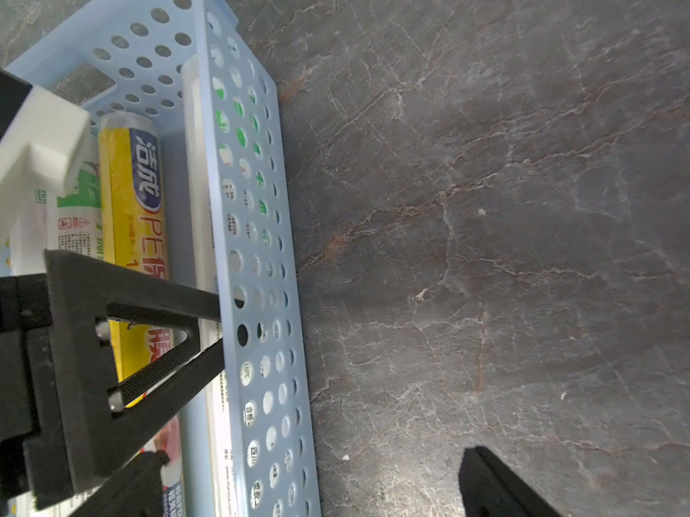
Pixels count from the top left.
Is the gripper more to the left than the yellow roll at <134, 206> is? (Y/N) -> N.
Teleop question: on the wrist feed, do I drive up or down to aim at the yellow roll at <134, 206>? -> Up.
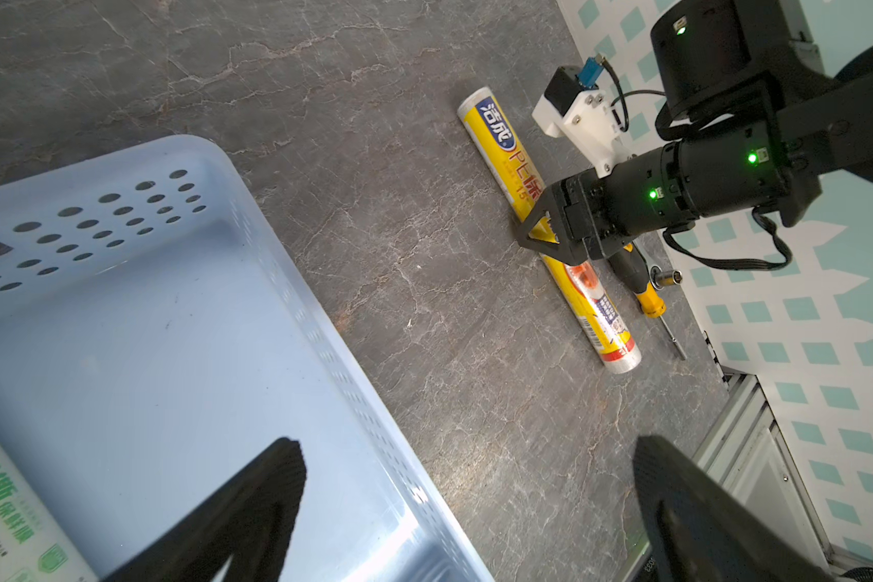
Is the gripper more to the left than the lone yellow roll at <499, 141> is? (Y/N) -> Y.
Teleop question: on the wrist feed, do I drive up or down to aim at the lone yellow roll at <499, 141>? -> Up.
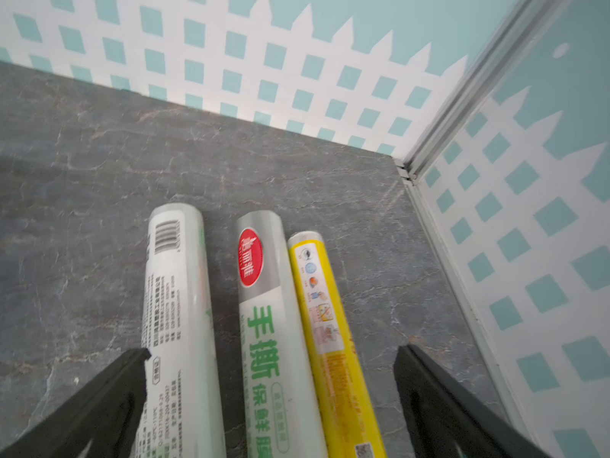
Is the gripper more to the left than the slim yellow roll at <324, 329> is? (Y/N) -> Y.
